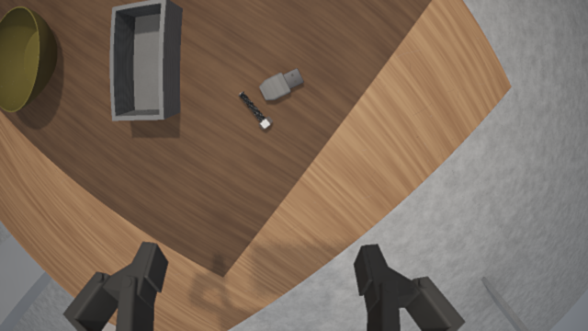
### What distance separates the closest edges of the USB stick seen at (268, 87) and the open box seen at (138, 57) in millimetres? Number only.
65

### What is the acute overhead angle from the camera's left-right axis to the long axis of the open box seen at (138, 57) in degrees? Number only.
87

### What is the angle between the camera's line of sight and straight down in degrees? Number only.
19

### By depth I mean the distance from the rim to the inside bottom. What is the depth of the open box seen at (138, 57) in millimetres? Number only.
31

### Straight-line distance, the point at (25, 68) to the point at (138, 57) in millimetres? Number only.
157

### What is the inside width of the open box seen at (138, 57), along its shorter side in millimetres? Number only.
38

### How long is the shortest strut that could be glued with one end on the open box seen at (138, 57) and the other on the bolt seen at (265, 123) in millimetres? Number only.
49

